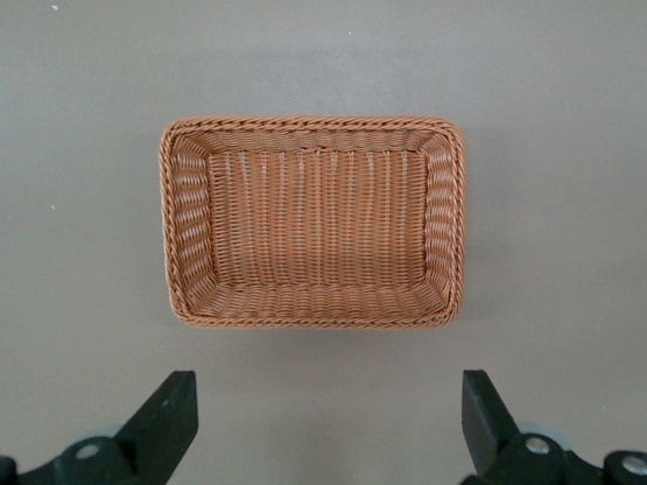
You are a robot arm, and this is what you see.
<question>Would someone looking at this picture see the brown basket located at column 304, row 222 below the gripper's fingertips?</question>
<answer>no</answer>
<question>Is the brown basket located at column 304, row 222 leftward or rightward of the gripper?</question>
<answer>left</answer>
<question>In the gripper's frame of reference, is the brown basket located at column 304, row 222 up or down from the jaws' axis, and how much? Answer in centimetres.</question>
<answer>up: 1.1</answer>
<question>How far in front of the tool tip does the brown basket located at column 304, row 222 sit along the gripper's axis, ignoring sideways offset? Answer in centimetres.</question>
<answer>41.3</answer>
